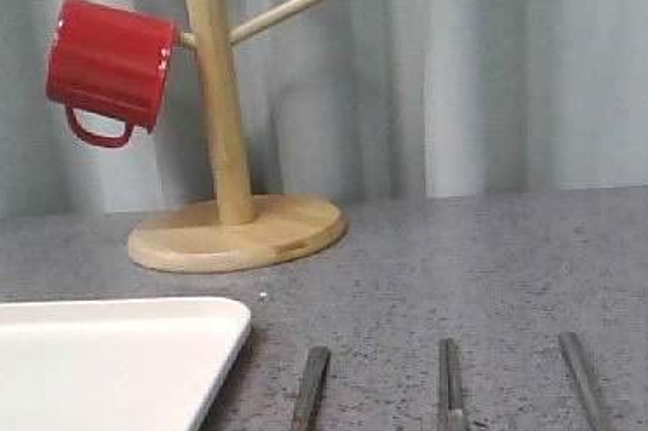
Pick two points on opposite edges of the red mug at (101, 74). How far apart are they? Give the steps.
Real span ≈ 6.6 cm
Edge pixels: (49, 62), (162, 90)
Apparent span = √((162 - 49)² + (90 - 62)²) = 116 px
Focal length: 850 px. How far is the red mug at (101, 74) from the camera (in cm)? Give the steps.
Depth = focal length · real span / apparent span = 850 · 6.6 / 116 = 48.4 cm
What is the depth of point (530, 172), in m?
0.674
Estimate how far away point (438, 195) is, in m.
0.672
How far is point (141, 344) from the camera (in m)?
0.434
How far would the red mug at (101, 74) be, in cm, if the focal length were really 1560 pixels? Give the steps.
Depth = focal length · real span / apparent span = 1560 · 6.6 / 116 = 88.8 cm
